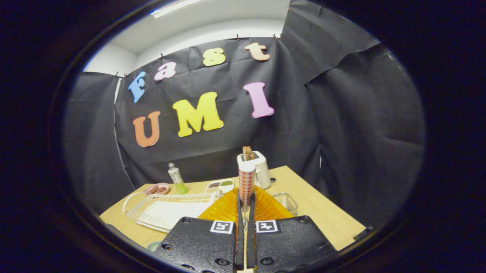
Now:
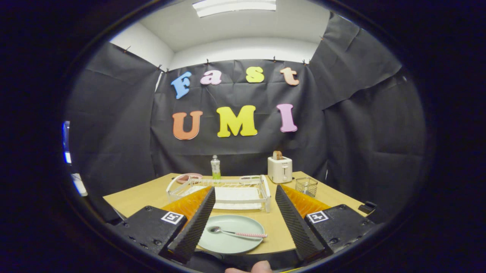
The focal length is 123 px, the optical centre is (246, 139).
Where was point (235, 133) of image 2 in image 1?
[197, 129]
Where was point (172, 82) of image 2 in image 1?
[129, 87]
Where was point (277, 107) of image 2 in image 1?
[244, 88]
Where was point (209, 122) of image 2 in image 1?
[167, 122]
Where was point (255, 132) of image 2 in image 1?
[221, 124]
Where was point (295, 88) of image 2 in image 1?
[265, 64]
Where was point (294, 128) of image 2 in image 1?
[270, 111]
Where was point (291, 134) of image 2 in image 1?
[266, 118]
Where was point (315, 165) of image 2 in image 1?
[304, 153]
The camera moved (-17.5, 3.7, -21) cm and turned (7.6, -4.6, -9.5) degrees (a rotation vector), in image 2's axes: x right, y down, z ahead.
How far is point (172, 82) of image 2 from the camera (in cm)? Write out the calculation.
Match in image 1: (129, 87)
Lens distortion: too large to triangulate
Depth by eye ≈ 103.4 cm
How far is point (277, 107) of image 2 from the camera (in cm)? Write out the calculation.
Match in image 1: (244, 88)
Lens distortion: too large to triangulate
Depth by eye ≈ 109.0 cm
